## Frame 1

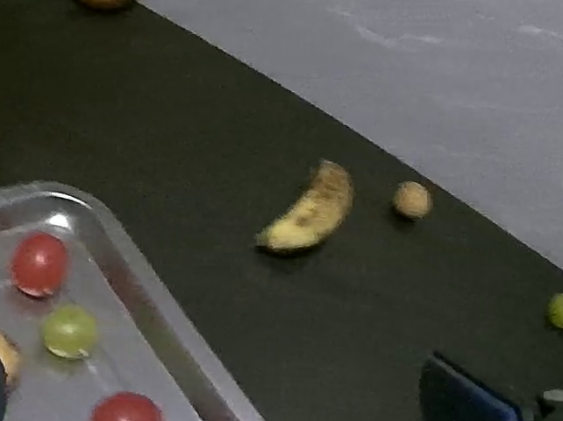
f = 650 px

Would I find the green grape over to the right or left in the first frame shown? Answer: Left.
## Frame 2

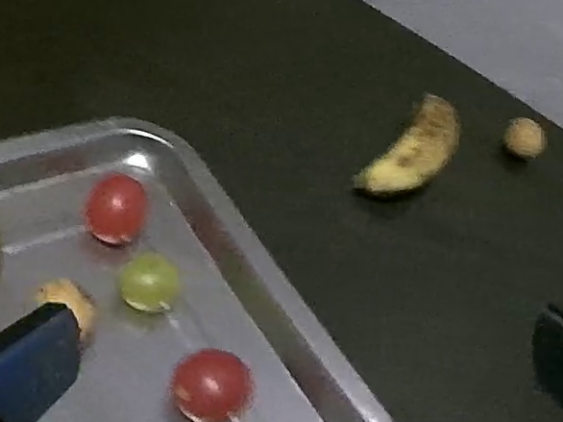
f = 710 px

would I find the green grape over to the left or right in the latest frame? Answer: Left.
